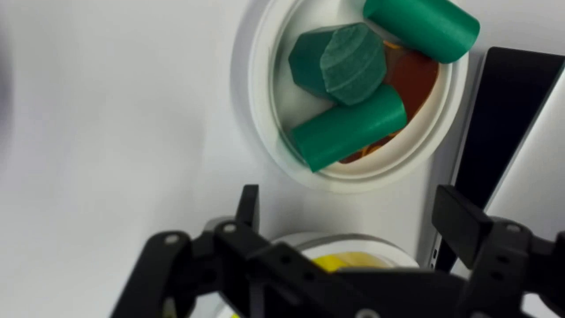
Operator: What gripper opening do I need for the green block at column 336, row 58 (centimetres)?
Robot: 5.0
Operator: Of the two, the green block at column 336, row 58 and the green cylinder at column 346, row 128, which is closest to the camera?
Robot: green block
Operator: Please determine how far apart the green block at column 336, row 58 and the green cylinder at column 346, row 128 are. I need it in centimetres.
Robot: 4.2
